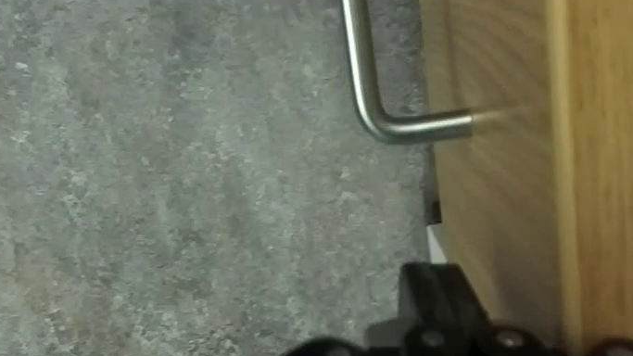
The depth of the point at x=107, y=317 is 103.8 centimetres.
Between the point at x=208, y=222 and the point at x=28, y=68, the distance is 32.8 centimetres.
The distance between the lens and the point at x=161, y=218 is 100.5 centimetres.
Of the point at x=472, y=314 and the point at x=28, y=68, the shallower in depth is the point at x=472, y=314.
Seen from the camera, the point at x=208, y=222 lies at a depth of 100.7 centimetres.
